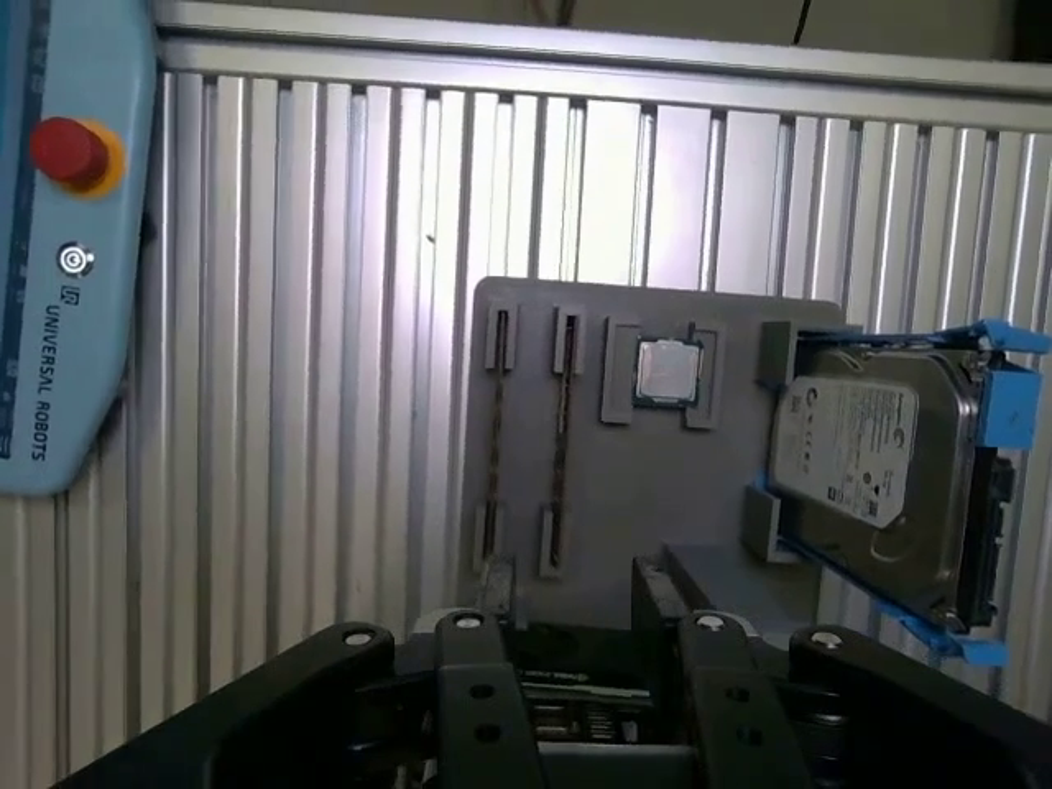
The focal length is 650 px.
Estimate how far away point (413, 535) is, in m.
0.373
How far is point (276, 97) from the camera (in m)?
0.351
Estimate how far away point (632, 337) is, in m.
0.352
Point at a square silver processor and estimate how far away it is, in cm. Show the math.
Location: (669, 362)
Edges: (664, 404), (671, 340)
Apparent size = sqrt((671 - 664)^2 + (404 - 340)^2) = 64 px
Real size: about 3.5 cm
Distance = focal length * real size / apparent size = 650 * 3.5 / 64 = 35.5 cm
